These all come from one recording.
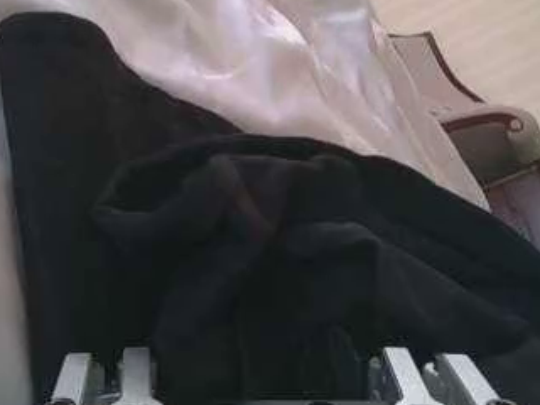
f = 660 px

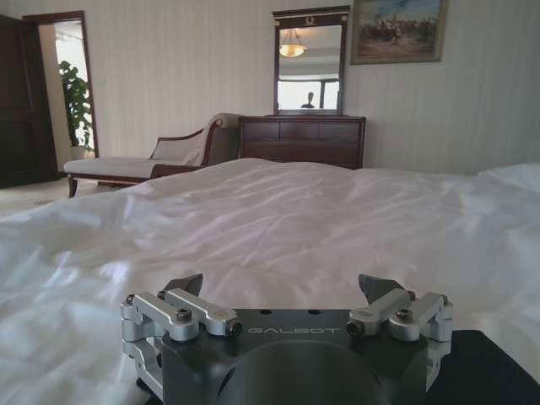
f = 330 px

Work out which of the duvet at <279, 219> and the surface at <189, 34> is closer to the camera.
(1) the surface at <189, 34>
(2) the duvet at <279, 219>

2

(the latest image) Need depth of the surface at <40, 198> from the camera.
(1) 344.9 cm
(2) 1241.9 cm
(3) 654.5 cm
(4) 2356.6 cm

1

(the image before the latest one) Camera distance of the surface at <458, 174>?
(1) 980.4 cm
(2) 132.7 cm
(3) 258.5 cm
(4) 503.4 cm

2

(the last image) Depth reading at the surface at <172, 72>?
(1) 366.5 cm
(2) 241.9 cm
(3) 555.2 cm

1

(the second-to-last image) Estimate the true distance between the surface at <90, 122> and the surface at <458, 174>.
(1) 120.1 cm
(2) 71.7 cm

1

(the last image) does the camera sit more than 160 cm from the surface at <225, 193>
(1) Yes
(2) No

2

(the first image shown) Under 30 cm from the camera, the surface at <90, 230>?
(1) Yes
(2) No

1

